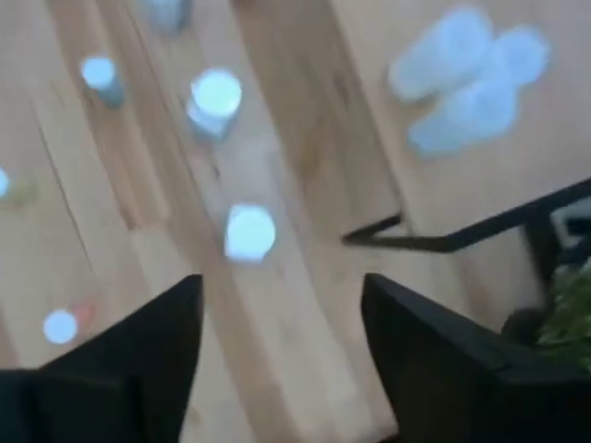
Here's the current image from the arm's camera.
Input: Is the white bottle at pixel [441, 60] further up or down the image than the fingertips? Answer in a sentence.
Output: In the image, the white bottle at pixel [441, 60] appears further up.
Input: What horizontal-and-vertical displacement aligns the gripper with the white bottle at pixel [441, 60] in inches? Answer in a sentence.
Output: The in-plane displacement between the gripper axis and the white bottle at pixel [441, 60] amounts to 4.1 in right and 2.5 in up.
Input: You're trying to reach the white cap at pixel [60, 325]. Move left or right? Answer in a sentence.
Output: To reach the white cap at pixel [60, 325], the hand has to go left.
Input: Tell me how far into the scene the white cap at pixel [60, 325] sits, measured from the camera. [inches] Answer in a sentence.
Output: The estimated depth of the white cap at pixel [60, 325] from the camera is 12.9 in.
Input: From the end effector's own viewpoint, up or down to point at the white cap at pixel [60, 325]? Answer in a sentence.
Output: To aim directly at the white cap at pixel [60, 325], the end effector must shift, in its own camera frame, down.
